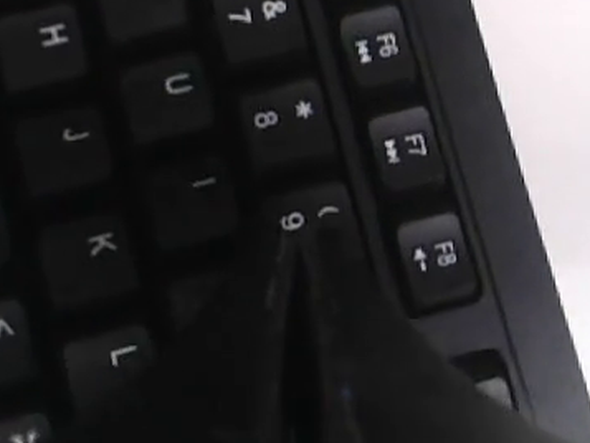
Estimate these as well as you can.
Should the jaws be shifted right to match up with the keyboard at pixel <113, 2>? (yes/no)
No.
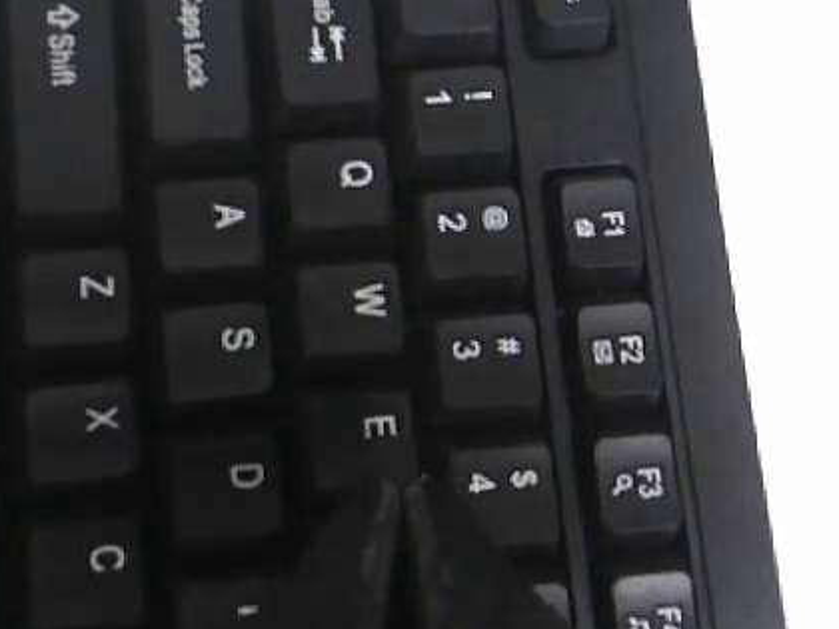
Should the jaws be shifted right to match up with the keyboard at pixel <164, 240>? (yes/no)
No.
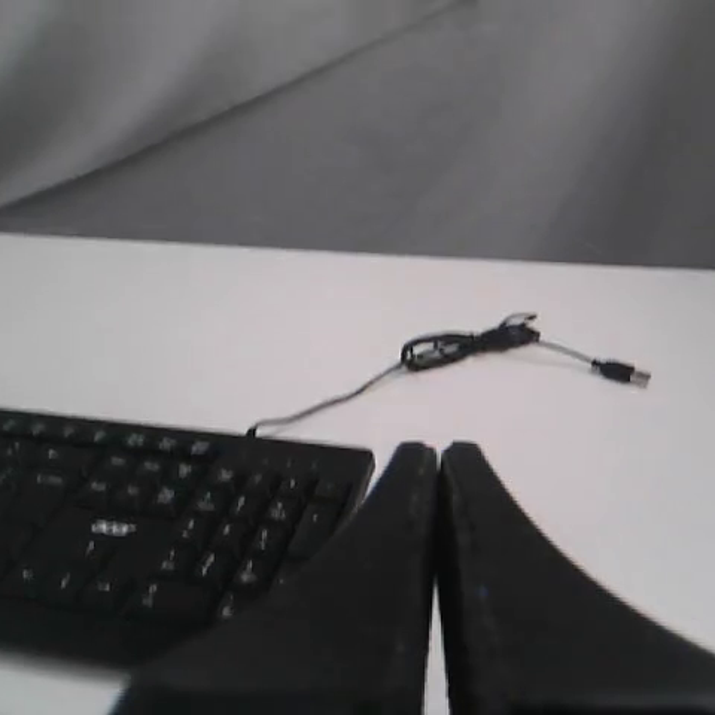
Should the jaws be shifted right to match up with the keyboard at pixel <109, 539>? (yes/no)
No.
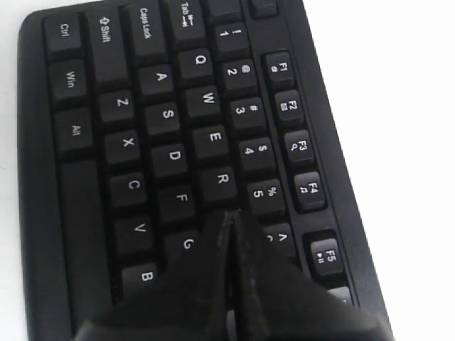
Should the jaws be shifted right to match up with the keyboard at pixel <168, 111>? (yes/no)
No.
